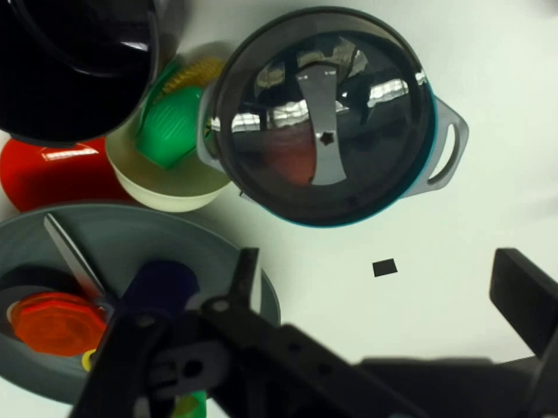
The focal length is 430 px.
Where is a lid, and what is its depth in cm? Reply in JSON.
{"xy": [324, 123], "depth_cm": 21.1}
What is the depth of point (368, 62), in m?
0.205
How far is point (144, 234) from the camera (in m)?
0.329
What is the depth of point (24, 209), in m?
0.311
